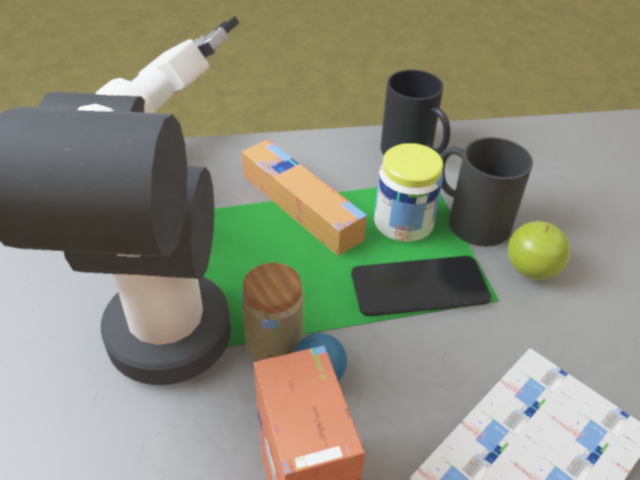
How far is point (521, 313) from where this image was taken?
29.55 inches

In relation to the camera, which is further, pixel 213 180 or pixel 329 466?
pixel 213 180

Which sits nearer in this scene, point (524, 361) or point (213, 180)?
point (524, 361)

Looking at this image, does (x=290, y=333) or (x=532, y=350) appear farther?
(x=532, y=350)

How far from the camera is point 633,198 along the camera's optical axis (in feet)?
2.956

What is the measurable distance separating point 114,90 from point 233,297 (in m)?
0.307

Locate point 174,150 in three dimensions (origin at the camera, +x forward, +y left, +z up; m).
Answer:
(0.475, 0.106, 0.065)

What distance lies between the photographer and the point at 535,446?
62.1 centimetres

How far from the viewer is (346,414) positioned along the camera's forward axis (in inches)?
18.84

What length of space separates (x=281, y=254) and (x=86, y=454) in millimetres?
318

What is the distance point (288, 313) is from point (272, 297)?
0.079 ft

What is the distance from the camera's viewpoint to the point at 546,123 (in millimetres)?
1026

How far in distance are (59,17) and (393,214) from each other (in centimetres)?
255.2

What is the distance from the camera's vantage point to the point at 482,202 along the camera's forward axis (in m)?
0.777

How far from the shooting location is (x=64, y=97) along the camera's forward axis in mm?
791

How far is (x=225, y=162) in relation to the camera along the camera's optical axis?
938mm

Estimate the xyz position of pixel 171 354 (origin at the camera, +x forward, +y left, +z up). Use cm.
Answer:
(65.6, 15.0, -11.6)

